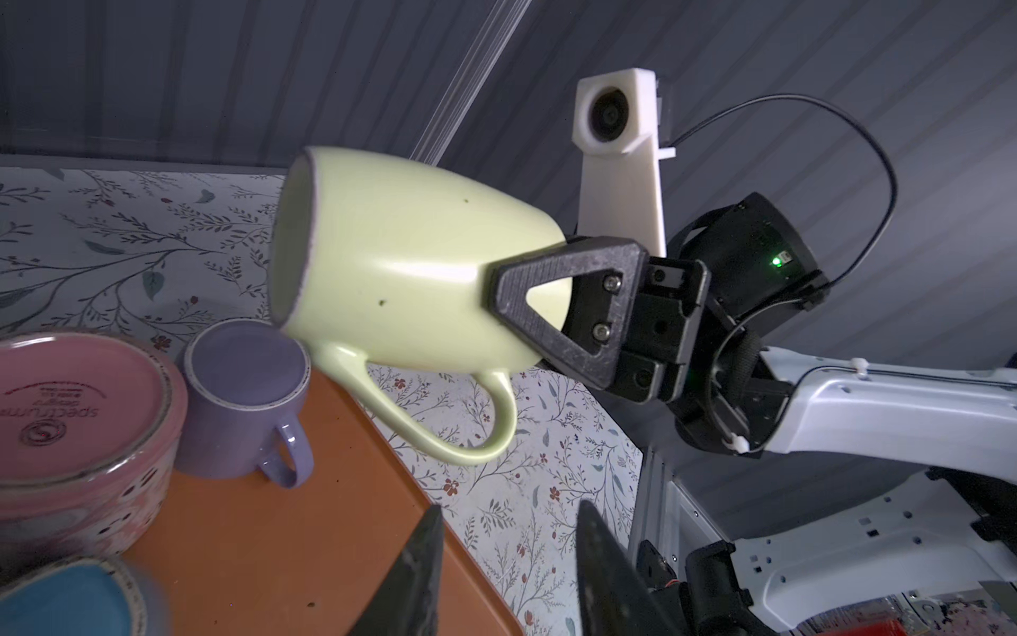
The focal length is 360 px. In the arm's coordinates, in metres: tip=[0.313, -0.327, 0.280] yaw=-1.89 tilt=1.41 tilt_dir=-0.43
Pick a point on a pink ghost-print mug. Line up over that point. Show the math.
Pink ghost-print mug: at (93, 394)
Going straight down, the gripper lands: below the image
Gap right in the image ~ -0.140 m
Gap up in the image ~ 0.072 m
Image right, in the arm's axes = (cos(yaw), sin(yaw)) = (cos(-1.89), sin(-1.89)) = (-0.314, -0.949)
Image up, in the arm's axes = (-sin(yaw), cos(yaw)) = (0.949, -0.314)
Move = gap right * image right + gap up * image up = -0.140 * (-0.314, -0.949) + 0.072 * (0.949, -0.314) = (0.112, 0.110) m
New position = tip + move = (0.313, -0.327) + (0.112, 0.110) = (0.425, -0.217) m
Distance to move = sqrt(0.112**2 + 0.110**2) = 0.157 m
Lined up before moving (within 0.02 m)? 0.157 >= 0.02, so no
